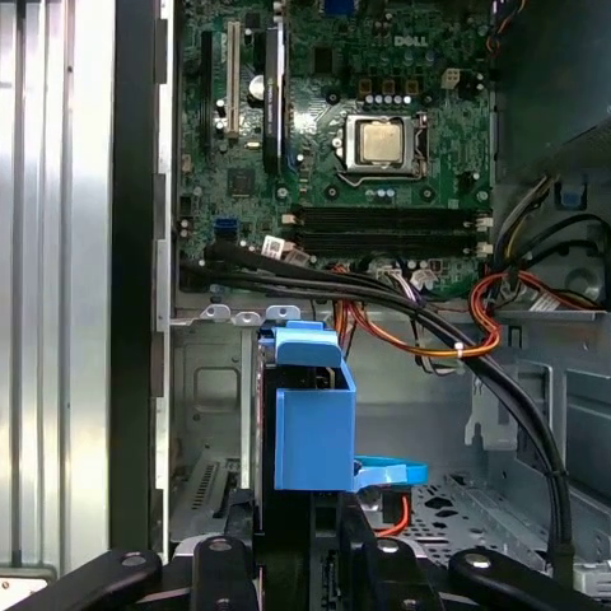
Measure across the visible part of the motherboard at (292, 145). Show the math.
True span ≈ 24.3 cm
Opposite edges: (179, 144), (489, 148)
Span in the image = √((489 - 179)² + (148 - 144)²) = 310 px
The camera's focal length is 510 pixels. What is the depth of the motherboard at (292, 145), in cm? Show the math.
Distance = focal length × true span / span in the image = 510 × 24.3 / 310 = 40.0 cm
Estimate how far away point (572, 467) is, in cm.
28.9
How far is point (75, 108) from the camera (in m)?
0.411
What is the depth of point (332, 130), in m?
0.392
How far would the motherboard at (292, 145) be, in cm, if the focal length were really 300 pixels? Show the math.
Distance = focal length × true span / span in the image = 300 × 24.3 / 310 = 23.5 cm
